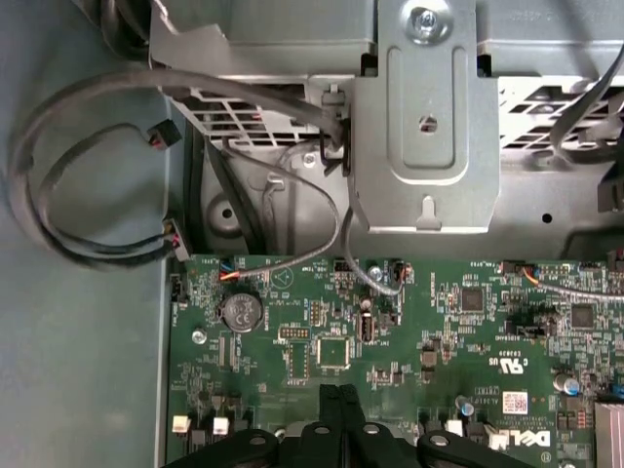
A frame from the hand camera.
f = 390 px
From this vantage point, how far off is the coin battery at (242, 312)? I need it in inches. 8.0 inches
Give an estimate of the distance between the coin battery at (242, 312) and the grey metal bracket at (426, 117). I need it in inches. 5.2 inches
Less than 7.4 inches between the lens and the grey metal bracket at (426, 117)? yes
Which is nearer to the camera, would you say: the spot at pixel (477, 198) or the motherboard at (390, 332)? the spot at pixel (477, 198)
